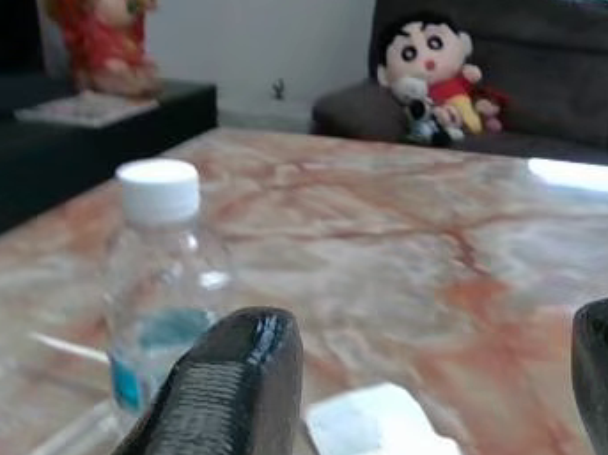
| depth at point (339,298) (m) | 0.481 |
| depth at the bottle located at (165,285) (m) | 0.279 |
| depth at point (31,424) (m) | 0.352 |
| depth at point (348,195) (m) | 0.689 |
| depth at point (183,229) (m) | 0.281 |
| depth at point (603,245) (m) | 0.582 |
